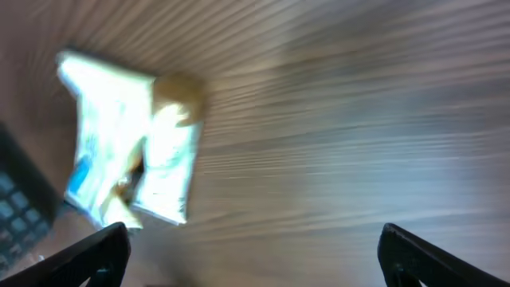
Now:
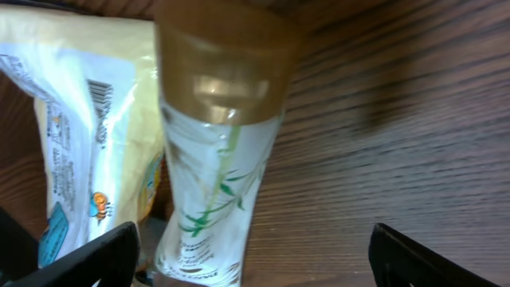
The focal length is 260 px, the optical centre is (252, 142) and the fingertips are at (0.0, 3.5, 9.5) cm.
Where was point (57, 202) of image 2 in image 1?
[85, 154]
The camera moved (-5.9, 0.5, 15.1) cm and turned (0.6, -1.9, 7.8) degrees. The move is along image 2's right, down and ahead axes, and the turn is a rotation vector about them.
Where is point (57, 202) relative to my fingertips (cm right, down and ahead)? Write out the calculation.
Same point in image 1: (85, 154)
Lens distortion: small
With the camera's turn undone = (85, 154) rotated by (-0.6, 1.9, -7.8) degrees = (100, 178)
Shift in x = 100 − 57 = 43 px
Pixels from centre = 100 − 252 = -152 px
Depth = (focal length × move right − pixels from centre × move ahead) ÷ shift = (260 × (-5.9) − (-152) × 15.1) ÷ 43 = (-1534 − (-2295.2)) ÷ 43 = 761.2 ÷ 43 = 17.7 cm
Right of the camera ≈ -13.4 cm
Down from the camera ≈ 4.2 cm
Offset = (right, down, depth) − fingertips = (-13.4, 4.2, 17.7) − (0.0, 3.5, 9.5) = (-13.4, 0.7, 8.2) cm
Between the fingers? no
